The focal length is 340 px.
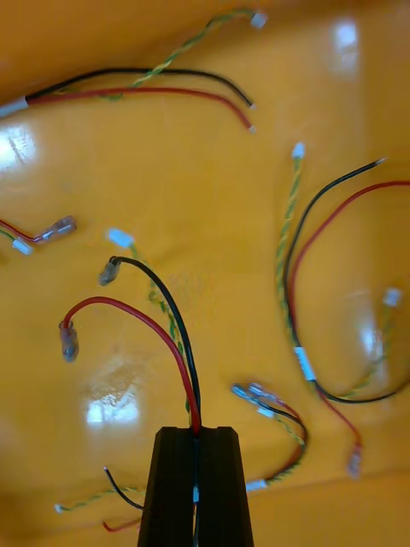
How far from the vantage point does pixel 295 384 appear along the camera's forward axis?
19.4 centimetres

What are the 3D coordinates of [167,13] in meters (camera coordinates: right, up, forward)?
(-0.011, 0.096, 0.123)

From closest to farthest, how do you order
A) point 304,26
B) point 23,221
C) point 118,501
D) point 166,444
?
point 166,444 → point 304,26 → point 23,221 → point 118,501

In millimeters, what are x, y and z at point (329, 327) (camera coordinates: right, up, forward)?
(71, -29, 181)

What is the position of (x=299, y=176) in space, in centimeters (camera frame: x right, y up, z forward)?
(4.7, 4.4, 15.5)

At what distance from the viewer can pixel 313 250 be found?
0.548ft

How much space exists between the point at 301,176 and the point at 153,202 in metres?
0.070

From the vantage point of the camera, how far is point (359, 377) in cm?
19.2

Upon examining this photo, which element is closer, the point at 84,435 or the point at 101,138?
the point at 101,138

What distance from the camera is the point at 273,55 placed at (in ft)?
0.456

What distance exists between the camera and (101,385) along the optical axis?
7.65 inches

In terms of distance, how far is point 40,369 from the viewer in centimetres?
19.1

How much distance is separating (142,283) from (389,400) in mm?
161

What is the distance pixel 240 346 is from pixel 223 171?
9.3 centimetres

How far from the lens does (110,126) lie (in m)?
0.148

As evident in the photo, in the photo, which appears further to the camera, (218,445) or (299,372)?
(299,372)

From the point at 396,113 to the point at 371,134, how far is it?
13 mm

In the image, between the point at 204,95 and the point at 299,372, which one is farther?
the point at 299,372

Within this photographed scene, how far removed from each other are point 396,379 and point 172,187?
165 millimetres

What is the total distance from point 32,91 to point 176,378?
0.516ft

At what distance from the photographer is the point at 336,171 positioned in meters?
0.154

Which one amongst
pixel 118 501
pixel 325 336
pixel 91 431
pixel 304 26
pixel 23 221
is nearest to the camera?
pixel 304 26

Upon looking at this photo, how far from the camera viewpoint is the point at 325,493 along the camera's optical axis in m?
0.217
